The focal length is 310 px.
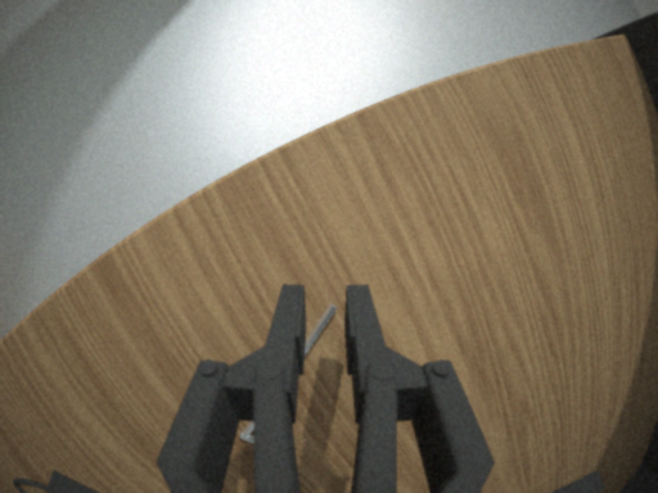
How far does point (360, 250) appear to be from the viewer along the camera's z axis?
0.121 m

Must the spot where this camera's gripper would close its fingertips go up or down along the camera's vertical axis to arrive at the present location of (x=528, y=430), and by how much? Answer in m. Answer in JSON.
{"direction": "down", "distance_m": 0.111}

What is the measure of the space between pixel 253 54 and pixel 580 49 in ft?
2.881

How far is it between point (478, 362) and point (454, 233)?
0.071m

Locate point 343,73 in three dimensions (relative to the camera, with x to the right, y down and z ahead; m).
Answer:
(0.045, -0.532, 0.840)

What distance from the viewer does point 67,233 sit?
714 millimetres

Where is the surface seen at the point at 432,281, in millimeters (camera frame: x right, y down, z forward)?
(45, 16, 129)

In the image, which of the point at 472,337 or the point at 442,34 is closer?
the point at 472,337

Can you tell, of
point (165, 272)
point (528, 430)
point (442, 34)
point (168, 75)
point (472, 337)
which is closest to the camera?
point (165, 272)

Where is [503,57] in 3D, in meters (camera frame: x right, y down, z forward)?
(0.717, -0.780, 0.949)

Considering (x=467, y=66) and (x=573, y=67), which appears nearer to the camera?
(x=573, y=67)

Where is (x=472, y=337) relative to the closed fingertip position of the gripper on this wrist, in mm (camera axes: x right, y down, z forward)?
(72, 25, 32)

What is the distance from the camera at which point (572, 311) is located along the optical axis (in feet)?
0.503

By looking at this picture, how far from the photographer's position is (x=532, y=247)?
0.140m

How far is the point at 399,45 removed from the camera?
86.4 cm

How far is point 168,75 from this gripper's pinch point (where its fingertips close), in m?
0.963

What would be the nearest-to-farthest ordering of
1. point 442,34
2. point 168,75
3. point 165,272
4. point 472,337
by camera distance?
point 165,272 → point 472,337 → point 168,75 → point 442,34

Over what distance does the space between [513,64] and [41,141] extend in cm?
121.6

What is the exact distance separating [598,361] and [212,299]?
28.2 centimetres

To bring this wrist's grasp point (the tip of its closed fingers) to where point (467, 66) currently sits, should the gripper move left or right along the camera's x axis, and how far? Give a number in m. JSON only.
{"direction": "right", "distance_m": 0.513}

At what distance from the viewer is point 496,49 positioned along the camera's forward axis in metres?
0.941

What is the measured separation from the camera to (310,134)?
11.4 cm

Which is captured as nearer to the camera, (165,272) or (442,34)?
(165,272)

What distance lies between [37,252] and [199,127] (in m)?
0.703

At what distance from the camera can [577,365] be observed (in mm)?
162

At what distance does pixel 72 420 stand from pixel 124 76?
1.009 meters

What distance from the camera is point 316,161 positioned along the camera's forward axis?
0.115 metres
